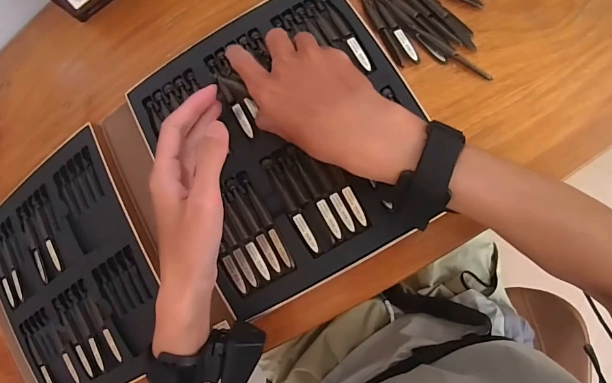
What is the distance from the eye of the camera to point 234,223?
35.4 centimetres

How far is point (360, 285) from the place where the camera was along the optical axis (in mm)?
352

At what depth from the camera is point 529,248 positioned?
9.53 inches

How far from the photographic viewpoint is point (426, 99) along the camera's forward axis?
355 mm

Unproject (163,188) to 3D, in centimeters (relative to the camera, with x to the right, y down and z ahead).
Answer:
(-9.4, -0.3, 26.6)

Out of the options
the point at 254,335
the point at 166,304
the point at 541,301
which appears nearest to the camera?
the point at 166,304

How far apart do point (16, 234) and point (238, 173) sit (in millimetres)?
275

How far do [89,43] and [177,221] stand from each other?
0.291m

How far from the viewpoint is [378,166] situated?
0.258 meters

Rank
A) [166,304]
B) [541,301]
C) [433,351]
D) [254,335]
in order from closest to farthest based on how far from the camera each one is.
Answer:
[166,304] → [254,335] → [433,351] → [541,301]

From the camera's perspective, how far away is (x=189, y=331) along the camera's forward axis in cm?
27.2

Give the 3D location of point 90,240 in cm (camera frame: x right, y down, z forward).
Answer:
(-21.3, 4.6, 37.3)

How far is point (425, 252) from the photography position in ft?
1.138

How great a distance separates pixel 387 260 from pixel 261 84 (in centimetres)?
17.6

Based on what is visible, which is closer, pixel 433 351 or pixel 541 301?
pixel 433 351

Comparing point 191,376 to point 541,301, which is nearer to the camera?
point 191,376

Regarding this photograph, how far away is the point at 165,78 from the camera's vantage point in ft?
1.216

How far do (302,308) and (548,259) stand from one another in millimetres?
207

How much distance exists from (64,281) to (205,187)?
0.238 m

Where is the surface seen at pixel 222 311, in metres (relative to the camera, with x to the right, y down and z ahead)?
(-0.072, 0.102, 0.344)

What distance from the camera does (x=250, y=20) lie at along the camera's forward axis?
14.30 inches

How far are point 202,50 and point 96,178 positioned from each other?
0.162 m
